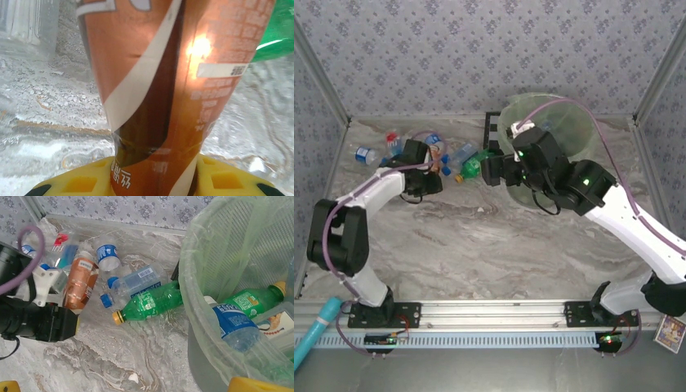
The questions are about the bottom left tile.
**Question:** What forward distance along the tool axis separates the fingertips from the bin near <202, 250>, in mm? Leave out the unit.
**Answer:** 163

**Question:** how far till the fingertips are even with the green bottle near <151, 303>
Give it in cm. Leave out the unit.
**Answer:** 33.5

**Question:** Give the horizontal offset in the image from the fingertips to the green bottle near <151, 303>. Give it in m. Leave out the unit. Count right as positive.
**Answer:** 0.061

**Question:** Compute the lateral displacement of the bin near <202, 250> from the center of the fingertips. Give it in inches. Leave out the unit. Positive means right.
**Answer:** 3.4

